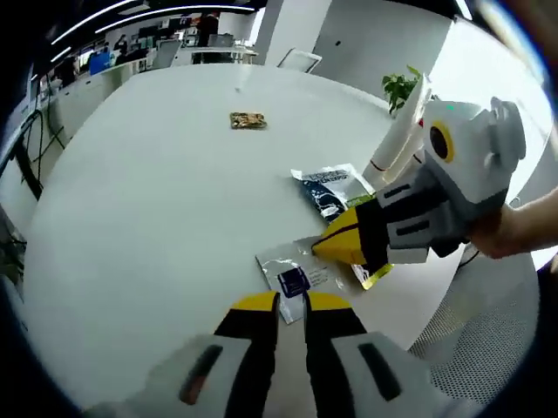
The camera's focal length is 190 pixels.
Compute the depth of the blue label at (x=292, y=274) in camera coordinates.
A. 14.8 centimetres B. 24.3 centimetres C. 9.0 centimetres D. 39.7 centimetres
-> A. 14.8 centimetres
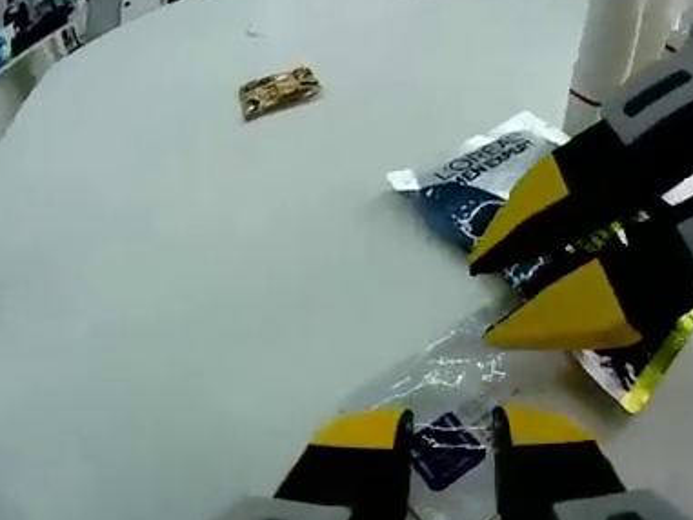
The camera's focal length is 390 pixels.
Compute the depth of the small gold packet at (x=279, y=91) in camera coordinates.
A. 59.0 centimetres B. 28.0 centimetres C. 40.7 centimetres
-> B. 28.0 centimetres
